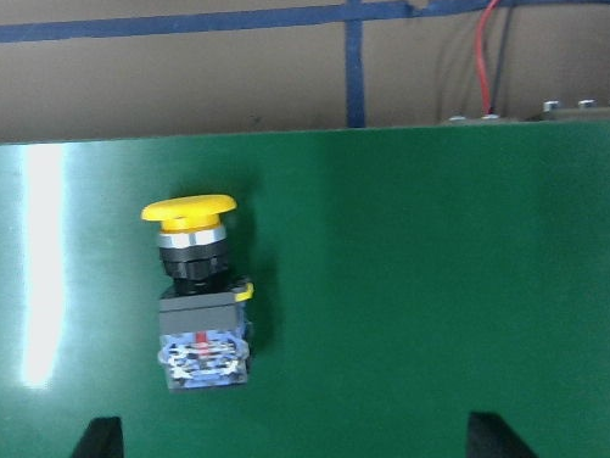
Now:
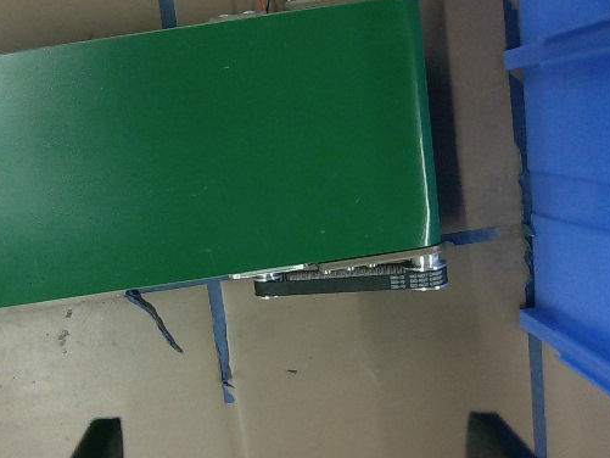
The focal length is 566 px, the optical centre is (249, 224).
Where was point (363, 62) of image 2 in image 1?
out of view
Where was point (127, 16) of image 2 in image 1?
[305, 102]
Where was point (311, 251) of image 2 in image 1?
[547, 448]
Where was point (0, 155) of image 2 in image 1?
[145, 267]
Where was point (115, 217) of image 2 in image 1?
[282, 366]
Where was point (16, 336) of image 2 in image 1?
out of view
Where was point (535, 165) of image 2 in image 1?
out of view
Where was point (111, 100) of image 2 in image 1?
[300, 213]
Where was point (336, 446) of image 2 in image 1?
out of view
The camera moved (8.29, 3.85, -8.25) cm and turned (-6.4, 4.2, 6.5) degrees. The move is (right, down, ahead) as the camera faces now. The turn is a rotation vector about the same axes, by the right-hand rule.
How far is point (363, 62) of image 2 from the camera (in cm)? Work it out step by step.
Match in image 1: out of view, so can't triangulate
Estimated depth ≈ 33.2 cm
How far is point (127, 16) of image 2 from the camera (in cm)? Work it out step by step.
Match in image 1: (305, 102)
Lens distortion: small
Corrected for the turn = (305, 102) rotated by (6.4, -4.2, -6.5) degrees = (246, 31)
Disparity in x = 246 - 127 = 119 px
Pixels from centre = 246 - 249 = -3 px
Depth = (focal length * move right - pixels from centre * move ahead) / disparity = (566 * 8.29 - (-3) * (-8.25)) / 119 = (4692.14 - 24.75) / 119 = 4667.39 / 119 = 39.2 cm
